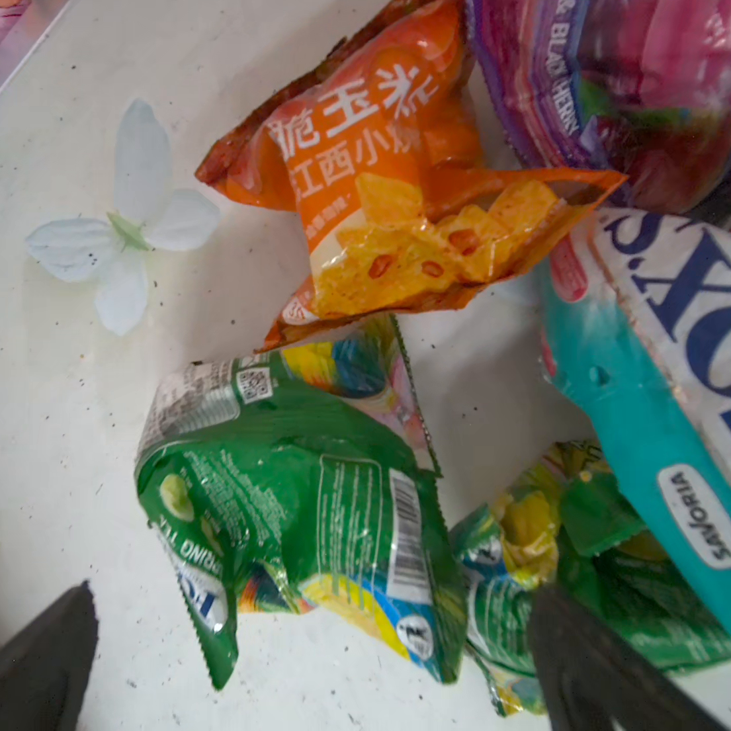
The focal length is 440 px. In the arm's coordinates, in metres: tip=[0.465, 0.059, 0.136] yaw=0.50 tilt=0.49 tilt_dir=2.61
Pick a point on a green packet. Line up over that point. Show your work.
Green packet: at (294, 507)
Spot straight below the gripper: (345, 527)
Gap right in the image ≈ -0.022 m
Gap up in the image ≈ -0.002 m
Image right, in the arm's axes = (cos(yaw), sin(yaw)) = (cos(0.50), sin(0.50)) = (0.878, 0.479)
Image up, in the arm's axes = (-sin(yaw), cos(yaw)) = (-0.479, 0.878)
Move = gap right * image right + gap up * image up = -0.022 * (0.878, 0.479) + (-0.002) * (-0.479, 0.878) = (-0.018, -0.012) m
Goal = tip + move = (0.465, 0.059) + (-0.018, -0.012) = (0.447, 0.047) m
Distance to move = sqrt((-0.018)^2 + (-0.012)^2) = 0.022 m
Lined up already (within 0.02 m)? 0.022 >= 0.02, so no
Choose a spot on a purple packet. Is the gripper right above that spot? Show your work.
Purple packet: at (687, 41)
Spot straight below the gripper: (345, 527)
Gap right in the image ≈ 0.089 m
Gap up in the image ≈ 0.127 m
Image right, in the arm's axes = (cos(yaw), sin(yaw)) = (cos(0.50), sin(0.50)) = (0.878, 0.479)
Image up, in the arm's axes = (-sin(yaw), cos(yaw)) = (-0.479, 0.878)
Move = gap right * image right + gap up * image up = 0.089 * (0.878, 0.479) + 0.127 * (-0.479, 0.878) = (0.017, 0.154) m
Goal = tip + move = (0.465, 0.059) + (0.017, 0.154) = (0.482, 0.213) m
Distance to move = sqrt(0.017^2 + 0.154^2) = 0.155 m
Lined up (within 0.02 m)? 0.155 >= 0.02, so no
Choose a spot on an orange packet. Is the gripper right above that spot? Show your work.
Orange packet: at (376, 183)
Spot straight below the gripper: (345, 527)
Gap right in the image ≈ 0.008 m
Gap up in the image ≈ 0.097 m
Image right, in the arm's axes = (cos(yaw), sin(yaw)) = (cos(0.50), sin(0.50)) = (0.878, 0.479)
Image up, in the arm's axes = (-sin(yaw), cos(yaw)) = (-0.479, 0.878)
Move = gap right * image right + gap up * image up = 0.008 * (0.878, 0.479) + 0.097 * (-0.479, 0.878) = (-0.039, 0.089) m
Goal = tip + move = (0.465, 0.059) + (-0.039, 0.089) = (0.426, 0.148) m
Distance to move = sqrt((-0.039)^2 + 0.089^2) = 0.097 m
Lined up (within 0.02 m)? 0.097 >= 0.02, so no
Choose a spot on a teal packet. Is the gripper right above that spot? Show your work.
Teal packet: at (720, 405)
Spot straight below the gripper: (345, 527)
Gap right in the image ≈ 0.093 m
Gap up in the image ≈ 0.039 m
Image right, in the arm's axes = (cos(yaw), sin(yaw)) = (cos(0.50), sin(0.50)) = (0.878, 0.479)
Image up, in the arm's axes = (-sin(yaw), cos(yaw)) = (-0.479, 0.878)
Move = gap right * image right + gap up * image up = 0.093 * (0.878, 0.479) + 0.039 * (-0.479, 0.878) = (0.063, 0.079) m
Goal = tip + move = (0.465, 0.059) + (0.063, 0.079) = (0.528, 0.138) m
Distance to move = sqrt(0.063^2 + 0.079^2) = 0.101 m
Lined up (within 0.02 m)? 0.101 >= 0.02, so no
